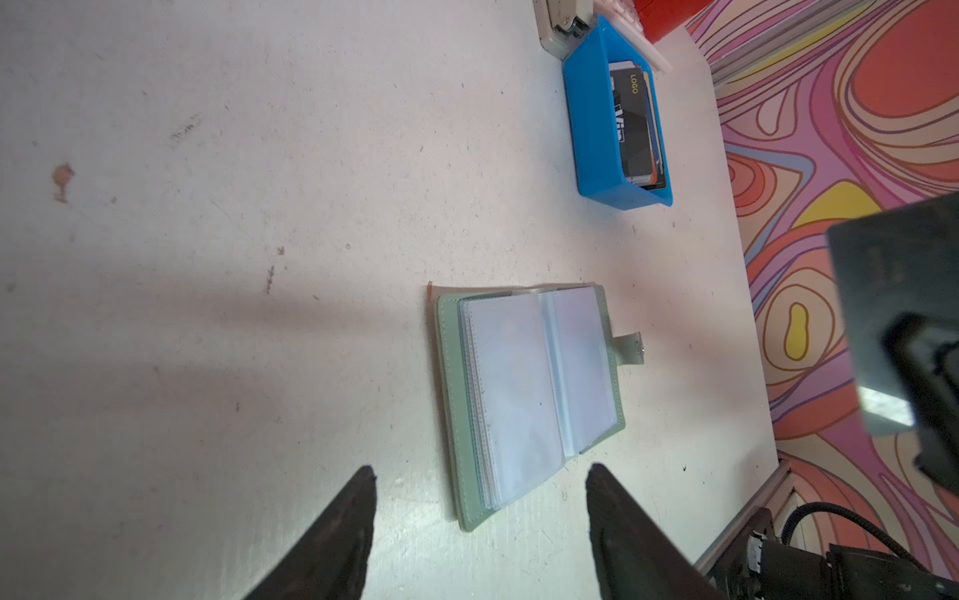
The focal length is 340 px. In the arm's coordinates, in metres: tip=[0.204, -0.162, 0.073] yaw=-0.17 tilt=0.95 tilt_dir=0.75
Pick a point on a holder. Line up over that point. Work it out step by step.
Holder: pixel (530, 395)
Where the gripper would land: (380, 454)
Gap right in the image ≈ 0.080 m
Gap up in the image ≈ 0.021 m
Image right, in the arm's axes = (cos(yaw), sin(yaw)) = (cos(-0.17), sin(-0.17)) = (0.986, -0.169)
Image up, in the arm's axes = (-sin(yaw), cos(yaw)) = (0.169, 0.986)
Move = gap right × image right + gap up × image up = 0.080 × (0.986, -0.169) + 0.021 × (0.169, 0.986) = (0.082, 0.007) m
Target = tip + move = (0.204, -0.162) + (0.082, 0.007) = (0.286, -0.155) m
Distance to move = √(0.082² + 0.007²) = 0.082 m
Lined up before the move (within 0.02 m)? 0.082 ≥ 0.02, so no
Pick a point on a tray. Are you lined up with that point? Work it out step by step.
Tray: pixel (591, 130)
Where the gripper would land: (380, 454)
Gap right in the image ≈ 0.143 m
Gap up in the image ≈ 0.203 m
Image right, in the arm's axes = (cos(yaw), sin(yaw)) = (cos(-0.17), sin(-0.17)) = (0.986, -0.169)
Image up, in the arm's axes = (-sin(yaw), cos(yaw)) = (0.169, 0.986)
Move = gap right × image right + gap up × image up = 0.143 × (0.986, -0.169) + 0.203 × (0.169, 0.986) = (0.175, 0.176) m
Target = tip + move = (0.204, -0.162) + (0.175, 0.176) = (0.379, 0.014) m
Distance to move = √(0.175² + 0.176²) = 0.248 m
Lined up (within 0.02 m)? 0.248 ≥ 0.02, so no
